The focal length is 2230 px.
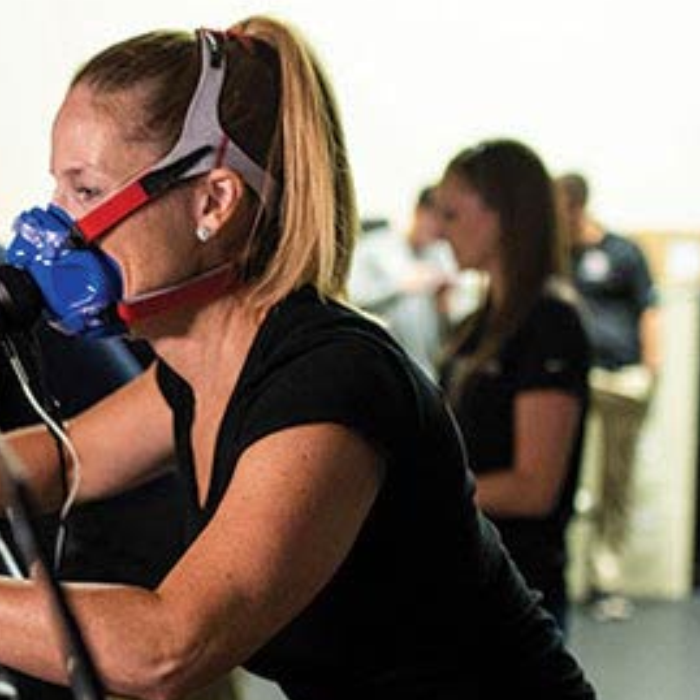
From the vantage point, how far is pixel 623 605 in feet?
30.0

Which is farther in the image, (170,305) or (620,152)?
(620,152)

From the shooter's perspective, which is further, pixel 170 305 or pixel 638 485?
pixel 638 485

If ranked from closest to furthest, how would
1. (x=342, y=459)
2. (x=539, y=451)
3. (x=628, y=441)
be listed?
1. (x=342, y=459)
2. (x=539, y=451)
3. (x=628, y=441)

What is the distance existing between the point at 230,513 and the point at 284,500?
46mm

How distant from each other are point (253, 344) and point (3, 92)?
7765 mm

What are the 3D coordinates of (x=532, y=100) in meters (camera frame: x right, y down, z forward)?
(0.88, -1.21, 10.87)

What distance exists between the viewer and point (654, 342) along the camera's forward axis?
32.1 feet

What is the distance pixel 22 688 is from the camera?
3.36 m

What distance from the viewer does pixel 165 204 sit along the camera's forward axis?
2114 millimetres

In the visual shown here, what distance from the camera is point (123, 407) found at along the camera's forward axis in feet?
8.64

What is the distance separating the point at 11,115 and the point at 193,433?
24.8 ft

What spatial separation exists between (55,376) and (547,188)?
124 cm

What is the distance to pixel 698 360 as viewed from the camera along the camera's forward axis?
9.58 metres

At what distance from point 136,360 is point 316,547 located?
1.94 meters

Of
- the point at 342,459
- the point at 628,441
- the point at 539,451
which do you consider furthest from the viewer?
the point at 628,441

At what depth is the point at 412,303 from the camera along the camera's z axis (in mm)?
9222

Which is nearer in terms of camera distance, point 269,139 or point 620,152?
point 269,139

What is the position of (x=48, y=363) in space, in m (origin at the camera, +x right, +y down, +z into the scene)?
(-0.44, 0.02, 3.24)

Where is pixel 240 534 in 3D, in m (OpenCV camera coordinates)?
(-0.09, 0.15, 1.77)

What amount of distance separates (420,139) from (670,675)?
3.76 m

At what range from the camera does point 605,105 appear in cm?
1095

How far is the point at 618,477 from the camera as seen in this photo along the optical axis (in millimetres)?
9491
